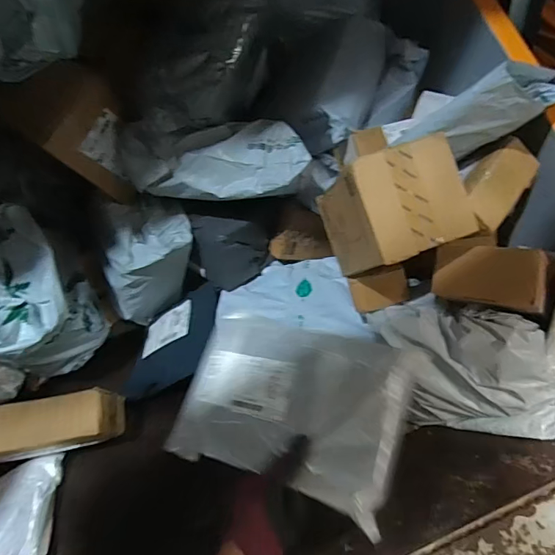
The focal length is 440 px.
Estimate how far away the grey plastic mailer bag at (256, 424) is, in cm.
55.8
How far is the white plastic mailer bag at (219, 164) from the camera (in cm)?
67.9
